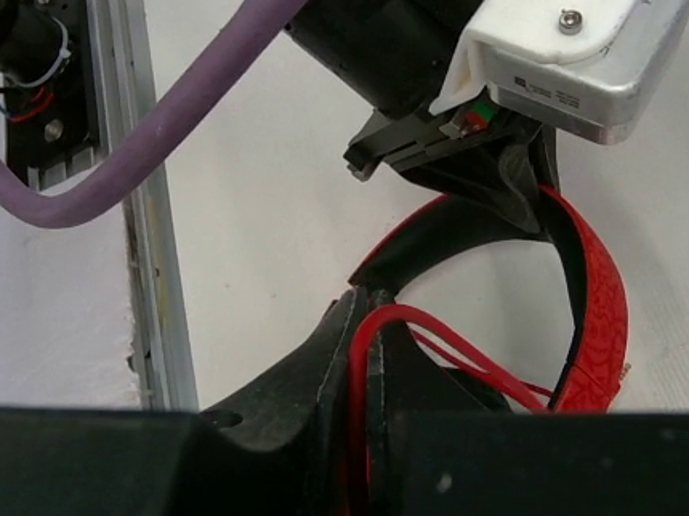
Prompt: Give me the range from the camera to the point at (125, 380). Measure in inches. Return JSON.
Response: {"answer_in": 17.7}

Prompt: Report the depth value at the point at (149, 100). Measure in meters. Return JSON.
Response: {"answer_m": 0.516}

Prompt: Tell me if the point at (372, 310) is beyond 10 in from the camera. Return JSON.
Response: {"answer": false}

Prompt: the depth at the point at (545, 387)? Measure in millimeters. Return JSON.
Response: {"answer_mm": 326}

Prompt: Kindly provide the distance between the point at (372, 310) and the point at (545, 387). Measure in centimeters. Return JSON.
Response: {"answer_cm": 22.7}

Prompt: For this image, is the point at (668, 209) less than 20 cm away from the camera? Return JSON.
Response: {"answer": false}

